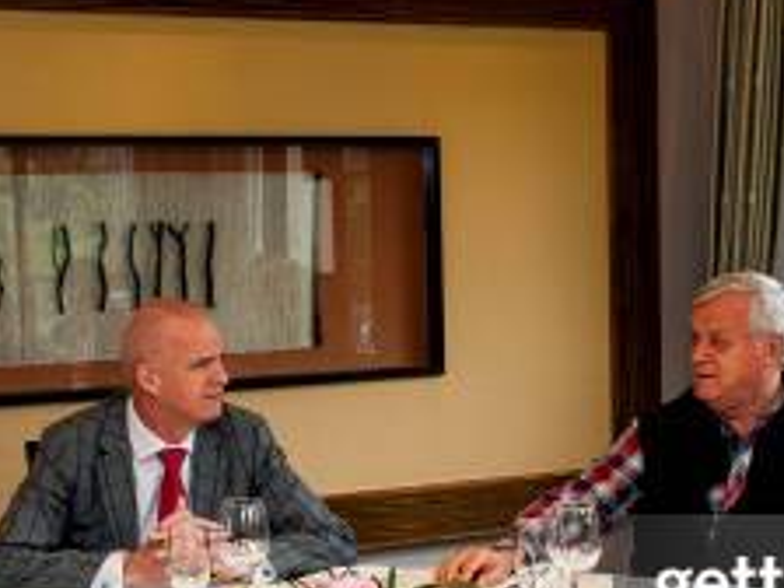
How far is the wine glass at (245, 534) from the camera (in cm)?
256.7
